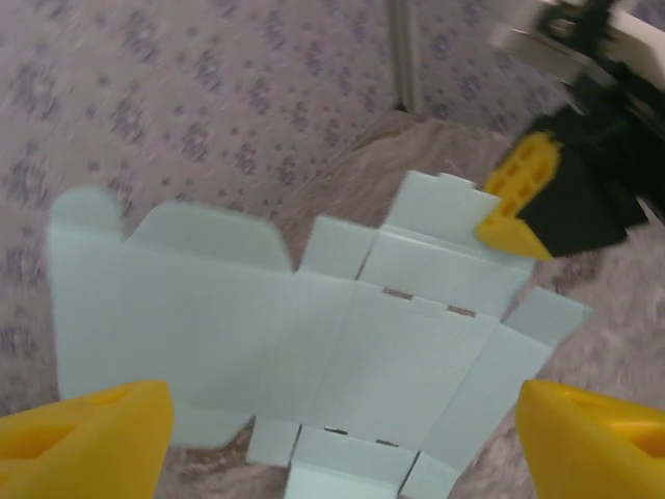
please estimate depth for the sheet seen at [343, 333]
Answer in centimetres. About 27.2 centimetres
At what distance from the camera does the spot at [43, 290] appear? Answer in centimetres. About 43.5 centimetres
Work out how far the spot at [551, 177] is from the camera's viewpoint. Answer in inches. About 7.4 inches
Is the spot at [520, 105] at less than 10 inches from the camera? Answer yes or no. No
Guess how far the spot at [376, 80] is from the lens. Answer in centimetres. About 74.7 centimetres
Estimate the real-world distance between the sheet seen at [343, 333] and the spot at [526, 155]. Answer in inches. About 6.0 inches
